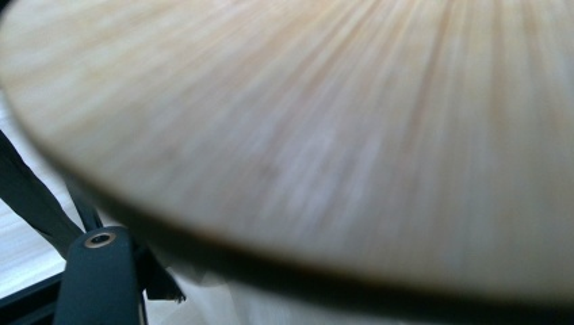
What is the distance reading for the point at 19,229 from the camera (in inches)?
10.02

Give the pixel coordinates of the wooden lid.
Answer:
(325, 127)

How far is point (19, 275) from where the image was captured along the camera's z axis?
22.8cm
